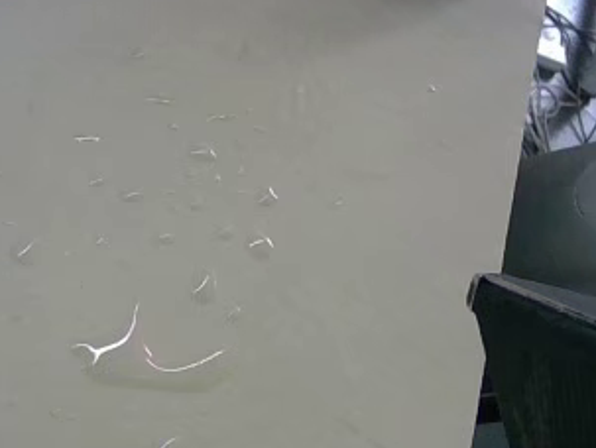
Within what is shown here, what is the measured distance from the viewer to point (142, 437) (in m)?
0.12

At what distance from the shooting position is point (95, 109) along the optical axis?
0.17 m

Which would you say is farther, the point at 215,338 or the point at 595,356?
the point at 215,338

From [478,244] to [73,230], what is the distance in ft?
0.29

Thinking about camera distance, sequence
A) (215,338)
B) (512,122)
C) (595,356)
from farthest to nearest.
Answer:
(512,122) > (215,338) > (595,356)

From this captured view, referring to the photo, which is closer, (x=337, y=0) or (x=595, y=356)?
(x=595, y=356)

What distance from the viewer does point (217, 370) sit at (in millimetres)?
134

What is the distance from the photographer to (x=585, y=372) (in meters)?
0.08

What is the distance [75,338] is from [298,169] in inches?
2.65

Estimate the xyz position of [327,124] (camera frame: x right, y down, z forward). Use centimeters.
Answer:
(0.6, -2.3, 18.7)

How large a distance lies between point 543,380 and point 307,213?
87 mm

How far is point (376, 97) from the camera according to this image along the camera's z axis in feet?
0.66

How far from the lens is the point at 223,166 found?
6.60 inches

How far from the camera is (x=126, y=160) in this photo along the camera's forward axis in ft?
0.53

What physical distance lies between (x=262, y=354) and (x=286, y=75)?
8.1cm

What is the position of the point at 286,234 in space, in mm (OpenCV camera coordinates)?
(-3, 2, 160)

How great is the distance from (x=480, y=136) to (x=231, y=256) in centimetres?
8.3

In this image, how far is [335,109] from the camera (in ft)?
0.63

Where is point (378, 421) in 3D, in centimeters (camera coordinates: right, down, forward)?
(1.4, 3.5, 13.7)

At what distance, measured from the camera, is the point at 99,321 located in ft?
0.43

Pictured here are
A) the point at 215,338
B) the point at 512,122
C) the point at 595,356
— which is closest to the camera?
the point at 595,356

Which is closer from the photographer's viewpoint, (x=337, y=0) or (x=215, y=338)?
(x=215, y=338)

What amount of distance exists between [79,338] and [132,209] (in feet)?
0.11
